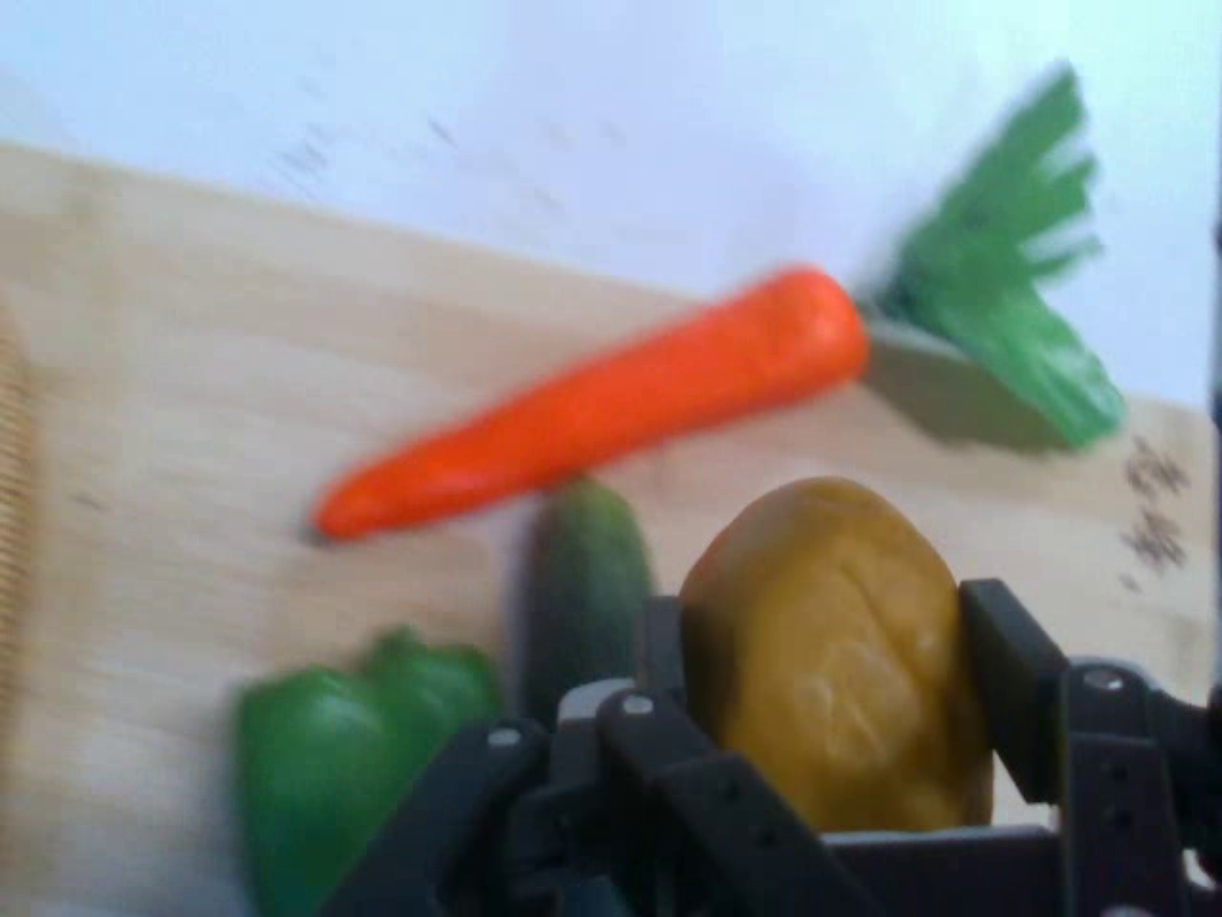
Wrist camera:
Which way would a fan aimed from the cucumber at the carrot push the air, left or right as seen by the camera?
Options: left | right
right

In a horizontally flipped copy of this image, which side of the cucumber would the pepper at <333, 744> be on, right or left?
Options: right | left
right

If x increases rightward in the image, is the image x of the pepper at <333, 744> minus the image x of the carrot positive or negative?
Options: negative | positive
negative

